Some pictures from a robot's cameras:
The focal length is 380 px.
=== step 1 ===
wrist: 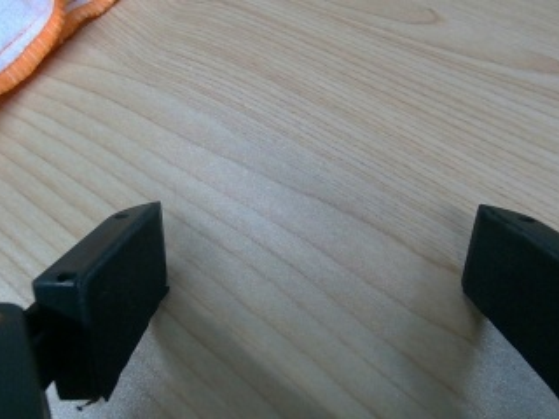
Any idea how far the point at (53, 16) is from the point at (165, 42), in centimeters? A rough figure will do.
4 centimeters
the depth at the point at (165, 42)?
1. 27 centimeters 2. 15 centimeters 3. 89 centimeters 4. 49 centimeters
2
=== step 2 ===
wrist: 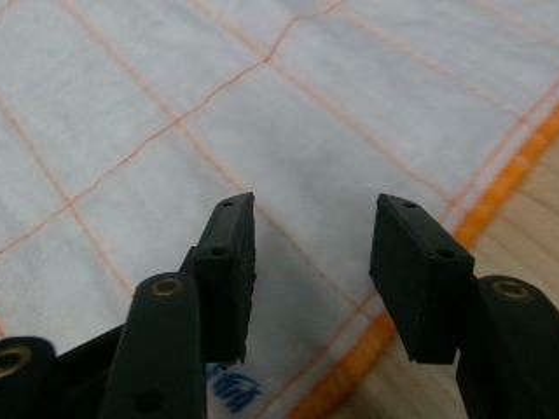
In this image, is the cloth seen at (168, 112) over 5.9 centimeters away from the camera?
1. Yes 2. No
1
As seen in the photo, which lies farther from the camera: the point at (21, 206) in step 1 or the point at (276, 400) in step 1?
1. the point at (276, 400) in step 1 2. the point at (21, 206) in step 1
2
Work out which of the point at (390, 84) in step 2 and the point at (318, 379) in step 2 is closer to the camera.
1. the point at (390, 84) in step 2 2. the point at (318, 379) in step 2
2
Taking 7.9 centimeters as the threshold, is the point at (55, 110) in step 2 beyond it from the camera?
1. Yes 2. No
1
